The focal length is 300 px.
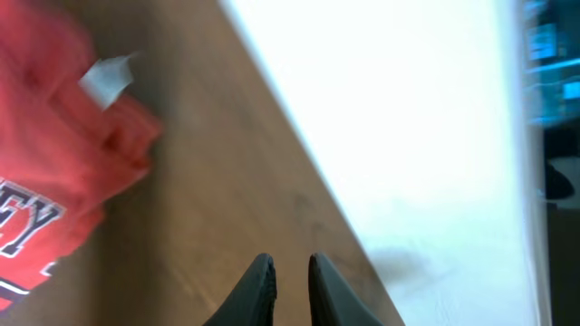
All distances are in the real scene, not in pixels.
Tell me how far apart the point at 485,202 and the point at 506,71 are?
0.246m

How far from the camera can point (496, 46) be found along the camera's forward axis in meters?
0.370

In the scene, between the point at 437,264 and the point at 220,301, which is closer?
the point at 220,301

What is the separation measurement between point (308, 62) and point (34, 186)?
402 millimetres

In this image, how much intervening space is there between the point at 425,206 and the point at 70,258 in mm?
580

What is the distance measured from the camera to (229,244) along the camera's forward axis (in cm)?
46.8

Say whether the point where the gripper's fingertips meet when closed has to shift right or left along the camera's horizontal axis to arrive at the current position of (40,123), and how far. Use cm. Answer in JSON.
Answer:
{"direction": "left", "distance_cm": 19.5}

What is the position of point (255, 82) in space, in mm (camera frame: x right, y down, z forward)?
(-69, -148, 541)

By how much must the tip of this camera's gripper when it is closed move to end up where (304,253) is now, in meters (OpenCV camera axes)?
(0.027, 0.152, 0.514)

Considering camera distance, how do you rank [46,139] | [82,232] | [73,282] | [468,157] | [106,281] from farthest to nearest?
[468,157] > [106,281] > [73,282] > [82,232] > [46,139]

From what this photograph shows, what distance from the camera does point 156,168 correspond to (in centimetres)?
38.9

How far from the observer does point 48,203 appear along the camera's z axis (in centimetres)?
23.5

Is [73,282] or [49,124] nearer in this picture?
[49,124]

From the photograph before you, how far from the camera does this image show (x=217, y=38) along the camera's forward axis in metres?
0.482

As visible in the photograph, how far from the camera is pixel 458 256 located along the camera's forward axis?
649mm

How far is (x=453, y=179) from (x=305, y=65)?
0.330m

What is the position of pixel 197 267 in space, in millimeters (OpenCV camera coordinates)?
(-137, 149, 421)

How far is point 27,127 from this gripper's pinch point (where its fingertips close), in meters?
0.244

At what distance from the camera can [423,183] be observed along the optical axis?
1.826 ft

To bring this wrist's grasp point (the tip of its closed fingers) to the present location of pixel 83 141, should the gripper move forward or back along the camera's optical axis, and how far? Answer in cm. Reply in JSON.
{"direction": "forward", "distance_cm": 15.5}

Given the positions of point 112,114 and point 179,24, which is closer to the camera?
point 112,114

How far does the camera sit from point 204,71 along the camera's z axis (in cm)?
45.8

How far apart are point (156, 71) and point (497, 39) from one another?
444mm

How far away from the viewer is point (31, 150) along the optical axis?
22.3 centimetres

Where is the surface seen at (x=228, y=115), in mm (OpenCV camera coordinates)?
(-105, -80, 489)

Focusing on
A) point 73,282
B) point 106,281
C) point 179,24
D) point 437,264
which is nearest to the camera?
point 73,282

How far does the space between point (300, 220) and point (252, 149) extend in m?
0.187
